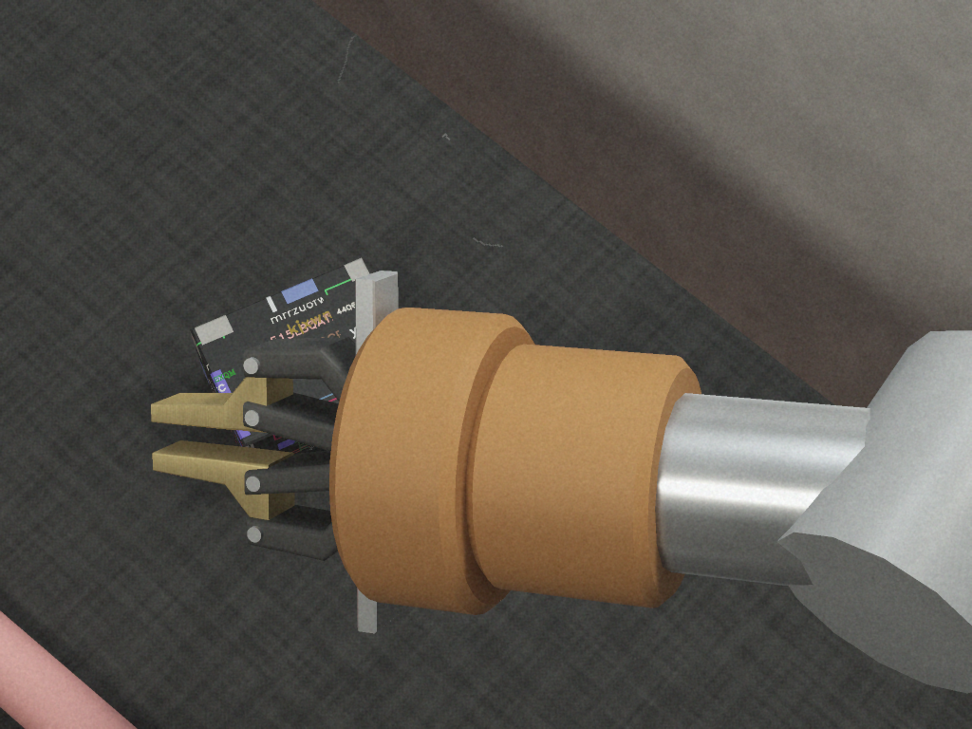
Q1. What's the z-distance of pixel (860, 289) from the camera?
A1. Roughly 1.135 m from the viewpoint.

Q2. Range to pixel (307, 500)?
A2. That's 0.676 m.

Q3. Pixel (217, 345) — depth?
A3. The camera is 0.659 m from pixel (217, 345).

